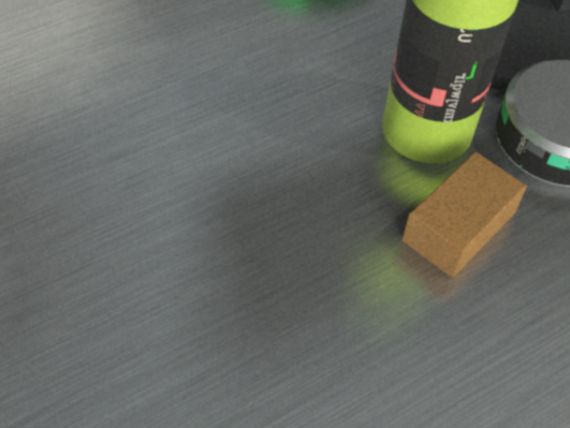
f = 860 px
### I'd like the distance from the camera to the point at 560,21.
623 mm.

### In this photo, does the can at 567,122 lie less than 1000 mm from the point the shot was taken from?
Yes.

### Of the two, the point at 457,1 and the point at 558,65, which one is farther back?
The point at 558,65.

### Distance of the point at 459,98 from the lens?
506 mm.

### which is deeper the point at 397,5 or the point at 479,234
The point at 397,5.

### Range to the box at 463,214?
496 mm.

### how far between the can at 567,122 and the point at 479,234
103 mm.

